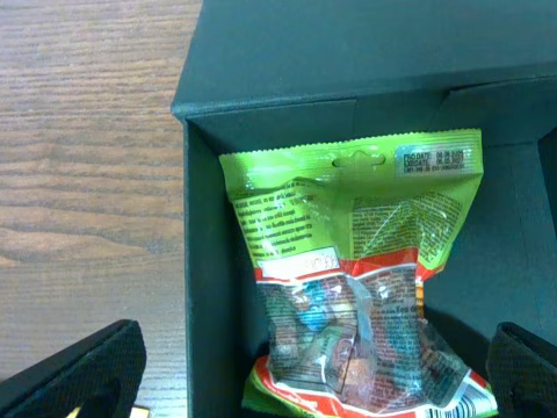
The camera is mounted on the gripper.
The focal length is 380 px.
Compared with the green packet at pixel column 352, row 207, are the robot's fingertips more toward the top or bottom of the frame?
bottom
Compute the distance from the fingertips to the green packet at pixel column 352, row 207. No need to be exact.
0.10 meters
